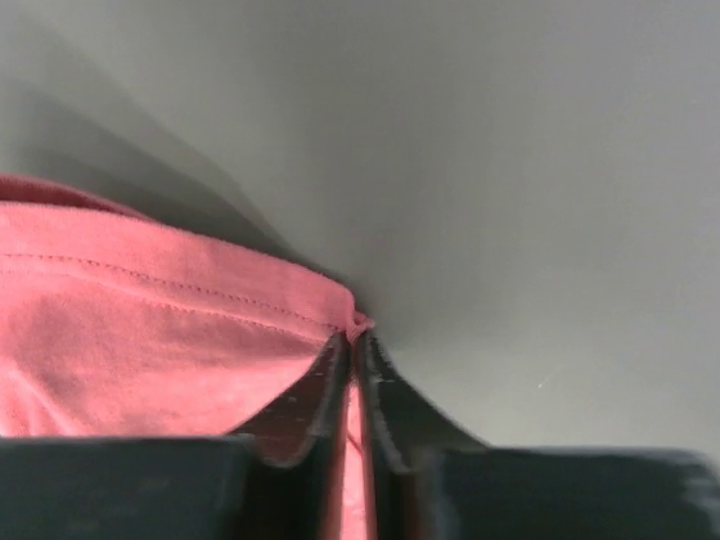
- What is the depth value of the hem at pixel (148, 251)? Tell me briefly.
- 130 mm, roughly.
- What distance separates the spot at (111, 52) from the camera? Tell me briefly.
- It's roughly 127 mm from the lens.
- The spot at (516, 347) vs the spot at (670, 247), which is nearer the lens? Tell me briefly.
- The spot at (670, 247) is closest.
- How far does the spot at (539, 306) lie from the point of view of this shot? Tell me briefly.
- Its depth is about 134 mm.
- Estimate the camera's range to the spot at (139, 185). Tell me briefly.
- It's 142 mm away.
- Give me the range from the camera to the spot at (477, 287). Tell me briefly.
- 135 mm.
